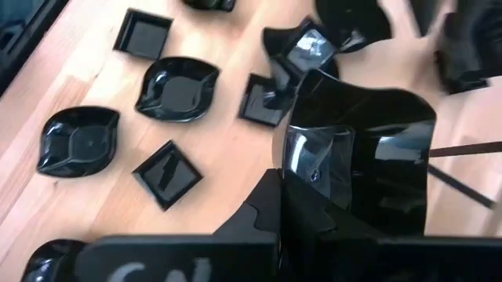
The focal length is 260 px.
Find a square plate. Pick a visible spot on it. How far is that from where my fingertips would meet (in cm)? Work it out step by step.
Where the fingertips would meet: pixel (275, 185), depth ≈ 10.9 cm
Square plate: pixel (168, 175), depth ≈ 31.9 cm
Ahead = object depth − fingertip depth = 31.9 − 10.9 = 21.0 cm
Right of the fingertips ≈ -11.4 cm
Down from the fingertips ≈ 2.4 cm
Straight-line distance = √(ahead² + right² + down²) = √(21.0² + (-11.4)² + 2.4²) = 24.0 cm
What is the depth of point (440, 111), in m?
0.351
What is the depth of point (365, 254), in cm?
3.8
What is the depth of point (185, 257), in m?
0.035
